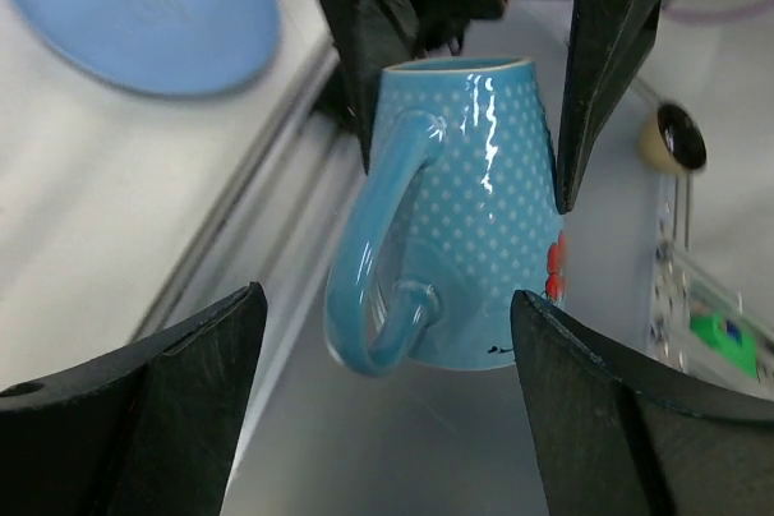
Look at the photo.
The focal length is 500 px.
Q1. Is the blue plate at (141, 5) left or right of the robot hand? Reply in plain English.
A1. To reach the blue plate at (141, 5), the hand has to go left.

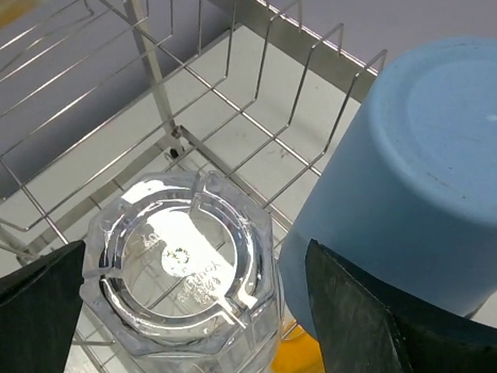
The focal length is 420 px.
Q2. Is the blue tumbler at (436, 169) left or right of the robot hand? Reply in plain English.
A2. To reach the blue tumbler at (436, 169), the hand has to go right.

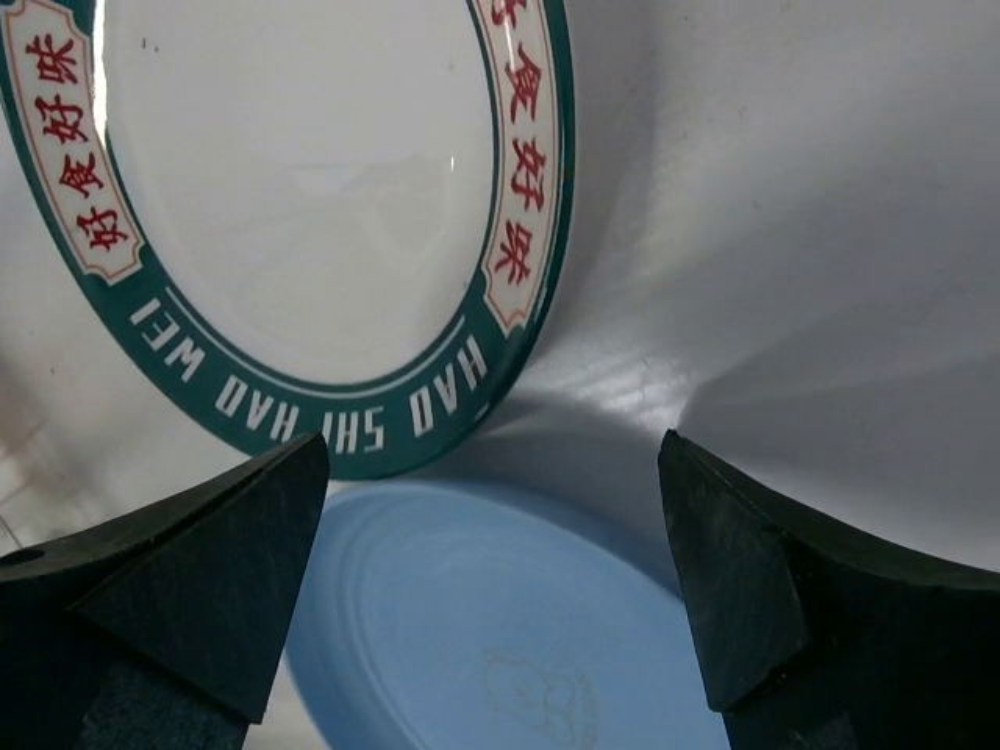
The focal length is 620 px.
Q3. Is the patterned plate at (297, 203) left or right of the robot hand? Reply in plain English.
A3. To reach the patterned plate at (297, 203), the hand has to go left.

